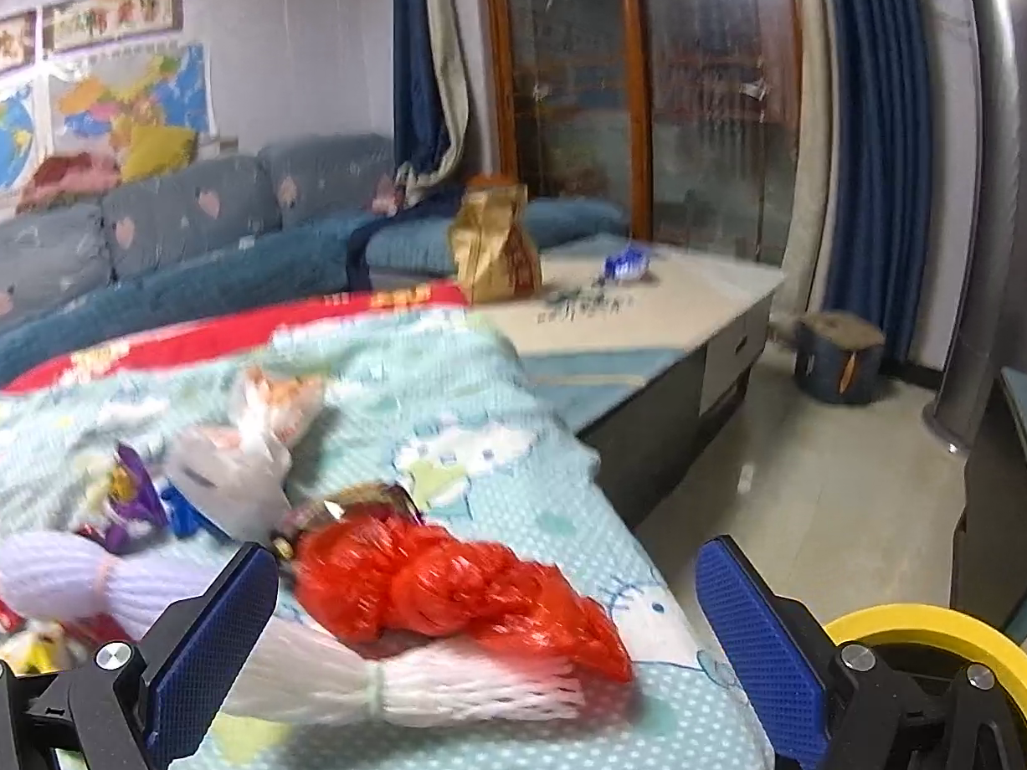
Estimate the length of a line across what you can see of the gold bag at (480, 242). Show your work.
True size ≈ 17.4 cm
Edge pixels: (449, 248), (527, 233)
Size in pixels = √((527 − 449)² + (248 − 233)²) = 79 px
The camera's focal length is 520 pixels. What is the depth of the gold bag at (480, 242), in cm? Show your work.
Distance from the camera = focal length × true size / size in pixels = 520 × 17.4 / 79 = 114.5 cm
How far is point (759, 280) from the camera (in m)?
1.255
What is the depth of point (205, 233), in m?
2.237
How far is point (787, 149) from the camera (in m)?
1.708
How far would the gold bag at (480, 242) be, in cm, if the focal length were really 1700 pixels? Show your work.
Distance from the camera = focal length × true size / size in pixels = 1700 × 17.4 / 79 = 374.4 cm
